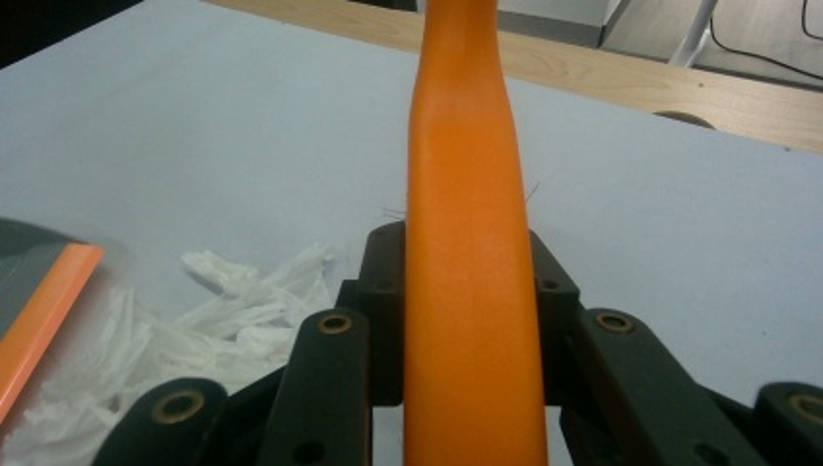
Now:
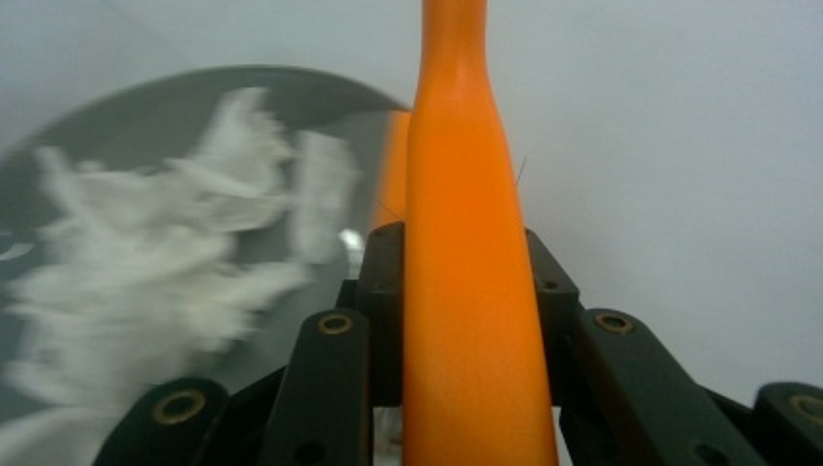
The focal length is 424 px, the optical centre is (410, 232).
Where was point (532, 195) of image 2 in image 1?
[180, 325]
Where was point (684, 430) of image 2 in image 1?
on the gripper
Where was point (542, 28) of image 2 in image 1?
[237, 179]
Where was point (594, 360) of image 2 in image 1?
on the gripper
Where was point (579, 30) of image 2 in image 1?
[263, 178]
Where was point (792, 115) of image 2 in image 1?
hidden
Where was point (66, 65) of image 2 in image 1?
out of view
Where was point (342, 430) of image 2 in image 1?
on the gripper
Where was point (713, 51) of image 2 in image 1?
[355, 185]
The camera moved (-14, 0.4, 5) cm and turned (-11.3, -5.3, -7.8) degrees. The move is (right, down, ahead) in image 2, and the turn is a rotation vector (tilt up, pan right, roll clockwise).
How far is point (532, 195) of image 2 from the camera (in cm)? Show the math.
Same point in image 1: (180, 325)
Lens distortion: small
With the camera's turn undone = (180, 325) rotated by (11.3, 5.3, 7.8) degrees = (227, 211)
Shift in x = 227 - 532 = -305 px
Pixels from centre = 227 - 410 = -183 px
Depth = (focal length * move right - pixels from centre * move ahead) / shift = (424 * (-14) - (-183) * 5) / (-305) = (-5936 - (-915)) / (-305) = -5021 / (-305) = 16.5 cm
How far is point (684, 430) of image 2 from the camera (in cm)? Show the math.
Same point in image 1: it moves with the camera, so can't triangulate
Depth by eye: about 4.9 cm
